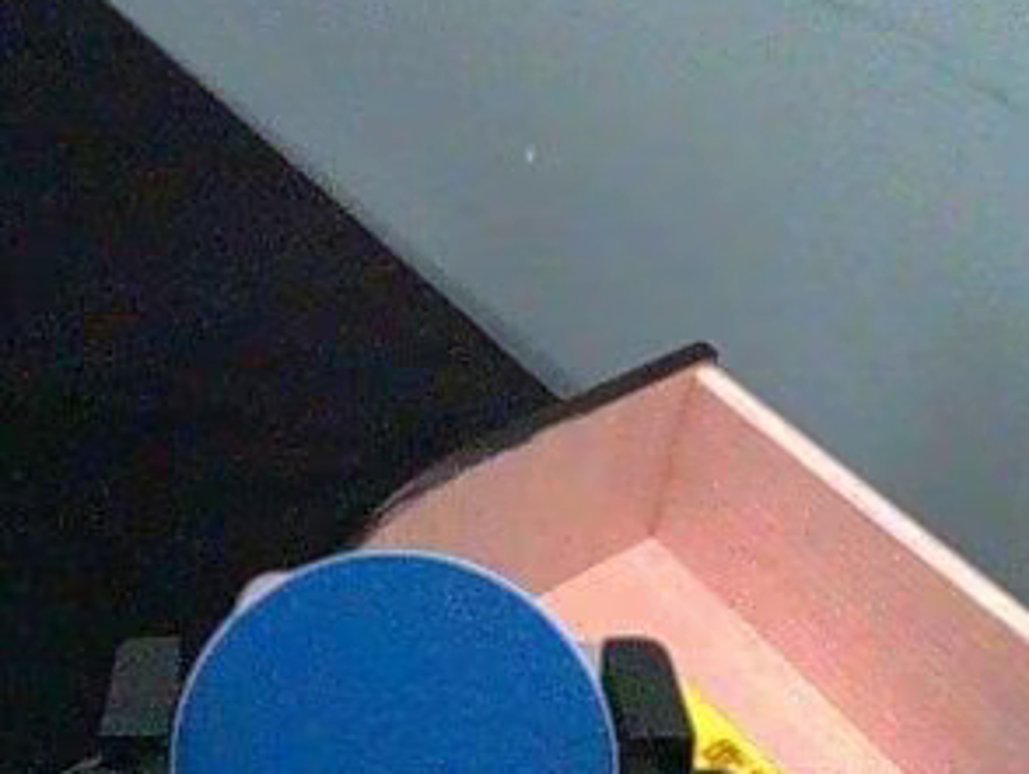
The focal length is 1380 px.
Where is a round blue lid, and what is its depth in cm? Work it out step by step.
Pixel: (393, 744)
Edge pixels: (173, 761), (614, 761)
Apparent size = 614 − 173 = 441 px
Real size ≈ 4.6 cm
Depth = focal length × real size ÷ apparent size = 1380 × 4.6 ÷ 441 = 14.4 cm
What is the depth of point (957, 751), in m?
0.267
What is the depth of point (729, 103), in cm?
39.6
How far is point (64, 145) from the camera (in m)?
0.627
